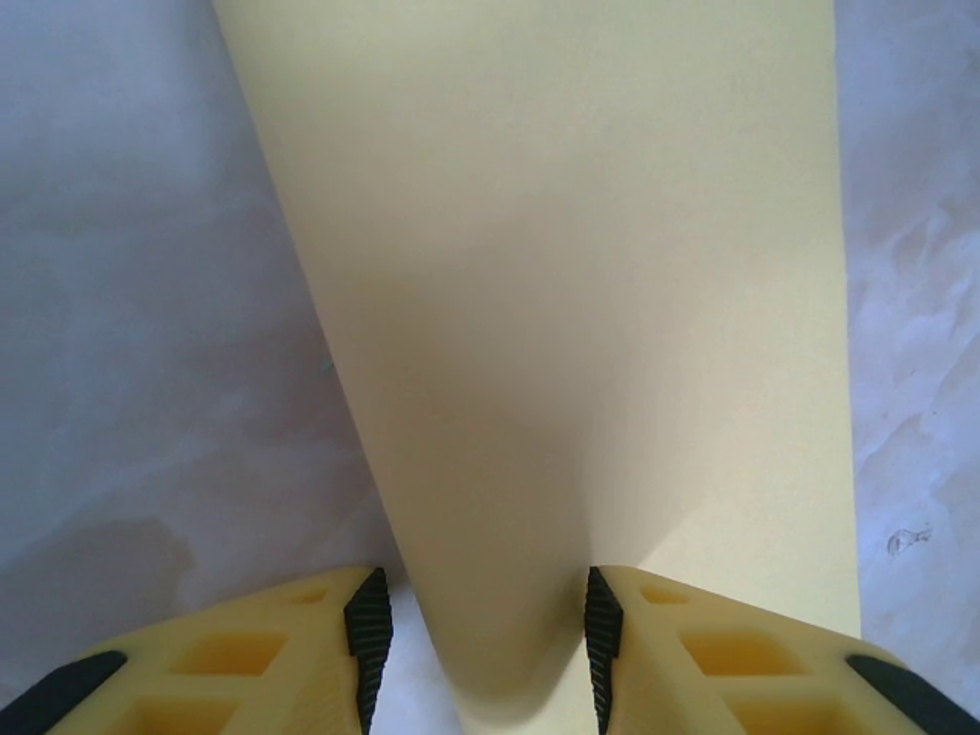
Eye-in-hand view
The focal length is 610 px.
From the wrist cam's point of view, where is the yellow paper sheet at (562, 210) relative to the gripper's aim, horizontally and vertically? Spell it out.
right eleven millimetres; up fifty-five millimetres
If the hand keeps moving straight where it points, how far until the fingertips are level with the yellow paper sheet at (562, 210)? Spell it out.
nineteen millimetres
